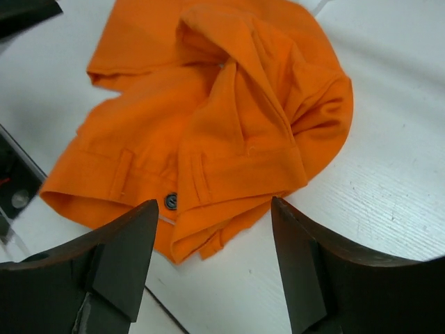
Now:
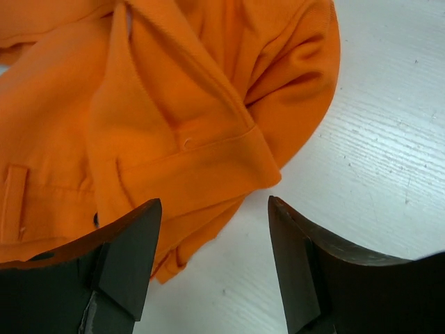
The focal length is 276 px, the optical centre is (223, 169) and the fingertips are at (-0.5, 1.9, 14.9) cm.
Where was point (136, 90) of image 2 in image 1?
[230, 111]
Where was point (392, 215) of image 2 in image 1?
[381, 226]
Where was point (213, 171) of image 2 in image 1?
[264, 171]
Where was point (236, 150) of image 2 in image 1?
[281, 160]
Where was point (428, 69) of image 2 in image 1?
[411, 131]
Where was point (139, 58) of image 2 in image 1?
[236, 93]
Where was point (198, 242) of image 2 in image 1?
[237, 228]
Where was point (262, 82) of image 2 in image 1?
[299, 122]
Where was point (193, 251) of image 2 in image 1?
[231, 236]
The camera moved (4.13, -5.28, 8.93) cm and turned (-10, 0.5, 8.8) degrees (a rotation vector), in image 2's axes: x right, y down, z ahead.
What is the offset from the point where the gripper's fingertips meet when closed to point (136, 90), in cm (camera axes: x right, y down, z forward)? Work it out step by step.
Same point in image 1: (230, 111)
Lens distortion: small
Corrected for the turn = (230, 111) rotated by (10, -0.5, -8.8) degrees = (215, 58)
Parallax in x = 215 − 136 = 79 px
Pixels from centre = 215 − 223 = -8 px
Depth = (focal length × move right − pixels from centre × move ahead) / parallax = (276 × 4.13 − (-8) × 8.93) / 79 = (1139.88 − (-71.44)) / 79 = 1211.32 / 79 = 15.3 cm
Right of the camera = (x − centre x) × depth / focal length = (136 − 223) × 15.3 / 276 = -4.8 cm
Down from the camera = (y − centre y) × depth / focal length = (90 − 169) × 15.3 / 276 = -4.4 cm
Offset = (right, down, depth) − fingertips = (-4.8, -4.4, 15.3) − (-0.5, 1.9, 14.9) = (-4.3, -6.3, 0.4) cm
Between the fingers? no
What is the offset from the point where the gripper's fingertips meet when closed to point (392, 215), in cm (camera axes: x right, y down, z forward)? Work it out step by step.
Same point in image 1: (381, 226)
Lens distortion: small
Corrected for the turn = (381, 226) rotated by (10, -0.5, -8.8) degrees = (379, 153)
Parallax in y = 153 − 215 = -62 px
Pixels from centre = 153 − 169 = -16 px
Depth = (focal length × move down − pixels from centre × move ahead) / parallax = (276 × (-5.28) − (-16) × 8.93) / (-62) = (-1457.28 − (-142.88)) / (-62) = -1314.4 / (-62) = 21.2 cm
Right of the camera ≈ 13.1 cm
Down from the camera ≈ 3.6 cm
Offset = (right, down, depth) − fingertips = (13.1, 3.6, 21.2) − (-0.5, 1.9, 14.9) = (13.6, 1.7, 6.3) cm
Between the fingers? no
